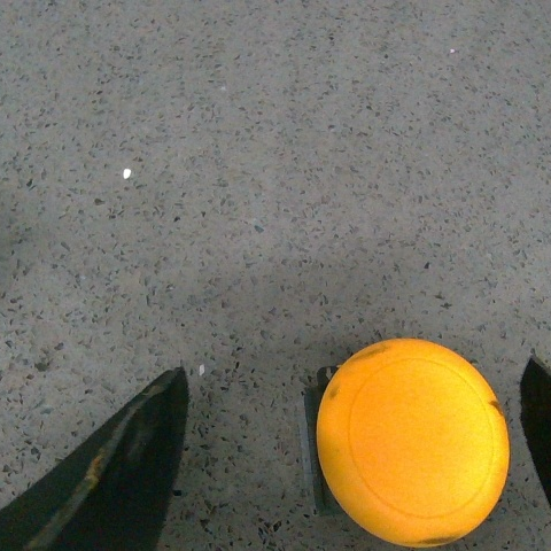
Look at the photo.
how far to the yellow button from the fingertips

0.02 m

